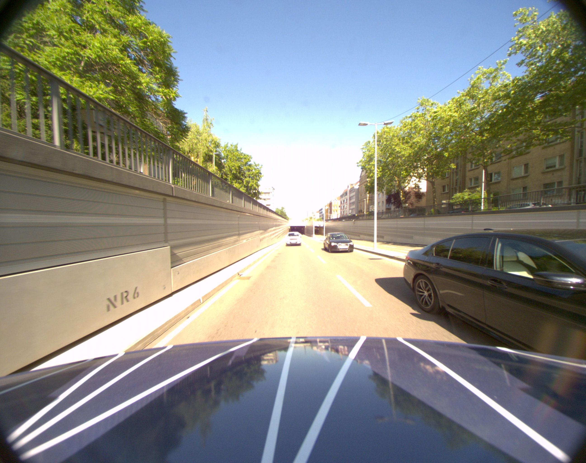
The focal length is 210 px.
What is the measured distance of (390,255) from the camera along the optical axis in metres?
11.5

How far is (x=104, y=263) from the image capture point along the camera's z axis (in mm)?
3037

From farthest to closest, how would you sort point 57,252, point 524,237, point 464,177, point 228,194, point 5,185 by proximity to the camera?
point 464,177 > point 524,237 > point 228,194 > point 57,252 > point 5,185

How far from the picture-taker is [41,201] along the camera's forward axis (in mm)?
2299

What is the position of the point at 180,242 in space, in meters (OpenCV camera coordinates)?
(-2.81, 0.23, 5.08)

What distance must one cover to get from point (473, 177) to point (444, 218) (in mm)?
20629

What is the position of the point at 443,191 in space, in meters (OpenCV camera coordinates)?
(28.53, -7.99, 39.20)

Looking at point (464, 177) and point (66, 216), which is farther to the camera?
point (464, 177)

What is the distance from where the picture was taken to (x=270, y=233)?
77.3 ft

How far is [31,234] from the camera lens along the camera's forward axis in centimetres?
220

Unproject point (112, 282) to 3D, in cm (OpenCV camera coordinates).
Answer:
(-276, 74, 313)

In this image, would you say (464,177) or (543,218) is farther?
(464,177)

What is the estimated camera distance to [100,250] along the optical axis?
300 centimetres

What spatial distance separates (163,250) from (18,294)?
2357 mm

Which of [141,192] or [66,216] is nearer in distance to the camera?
[66,216]

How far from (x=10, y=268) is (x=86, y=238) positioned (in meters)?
0.81

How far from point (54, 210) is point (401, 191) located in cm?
4698

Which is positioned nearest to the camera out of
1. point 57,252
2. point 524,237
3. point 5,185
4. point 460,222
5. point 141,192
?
point 5,185

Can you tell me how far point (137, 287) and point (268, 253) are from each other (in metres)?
12.7

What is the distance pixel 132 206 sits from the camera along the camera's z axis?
3564 mm

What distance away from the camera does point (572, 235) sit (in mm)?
10402

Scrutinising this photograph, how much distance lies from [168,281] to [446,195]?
1839 inches

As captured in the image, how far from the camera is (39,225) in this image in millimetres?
2279
